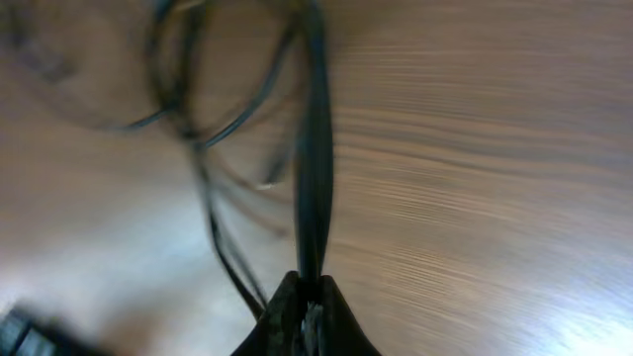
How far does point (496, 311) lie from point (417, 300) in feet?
0.159

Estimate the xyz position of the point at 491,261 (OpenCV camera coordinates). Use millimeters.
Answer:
(111, 53, 201)

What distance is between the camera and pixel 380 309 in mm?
240

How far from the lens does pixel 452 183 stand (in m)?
0.204

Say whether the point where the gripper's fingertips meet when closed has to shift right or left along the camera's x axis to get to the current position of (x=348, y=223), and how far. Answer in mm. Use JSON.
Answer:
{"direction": "right", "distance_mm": 26}

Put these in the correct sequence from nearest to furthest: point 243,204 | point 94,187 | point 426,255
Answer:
point 426,255, point 243,204, point 94,187

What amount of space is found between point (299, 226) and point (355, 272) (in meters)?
0.057

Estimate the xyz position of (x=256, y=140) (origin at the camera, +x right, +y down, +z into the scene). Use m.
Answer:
(-0.048, -0.030, 0.270)

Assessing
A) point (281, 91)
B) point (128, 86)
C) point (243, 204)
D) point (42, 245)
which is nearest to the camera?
point (281, 91)

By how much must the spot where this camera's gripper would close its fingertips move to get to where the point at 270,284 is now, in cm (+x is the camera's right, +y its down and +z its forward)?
(-3.8, 6.1, 19.1)

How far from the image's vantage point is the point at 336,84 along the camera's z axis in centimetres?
23.0

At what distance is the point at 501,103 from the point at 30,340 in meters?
0.692

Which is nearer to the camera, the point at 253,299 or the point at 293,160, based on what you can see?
the point at 293,160

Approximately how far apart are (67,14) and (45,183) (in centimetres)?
23.3

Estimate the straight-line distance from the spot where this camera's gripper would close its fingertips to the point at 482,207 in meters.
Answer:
0.148

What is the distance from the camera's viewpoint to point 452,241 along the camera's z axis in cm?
20.9

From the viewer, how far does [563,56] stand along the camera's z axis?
0.170 metres

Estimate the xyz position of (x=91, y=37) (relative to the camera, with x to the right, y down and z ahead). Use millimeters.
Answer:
(-247, -155, 354)

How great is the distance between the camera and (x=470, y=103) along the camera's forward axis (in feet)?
0.634

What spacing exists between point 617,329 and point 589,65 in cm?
14.5

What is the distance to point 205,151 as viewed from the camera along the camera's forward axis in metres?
0.299

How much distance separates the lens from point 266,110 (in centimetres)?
26.1

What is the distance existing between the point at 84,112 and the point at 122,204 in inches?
4.75

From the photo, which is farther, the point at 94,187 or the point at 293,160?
the point at 94,187

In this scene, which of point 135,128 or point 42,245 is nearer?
point 135,128

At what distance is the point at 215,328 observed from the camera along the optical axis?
12.97 inches

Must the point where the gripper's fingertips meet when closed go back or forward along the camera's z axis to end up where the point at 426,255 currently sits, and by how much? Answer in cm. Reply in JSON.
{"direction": "forward", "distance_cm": 12.4}
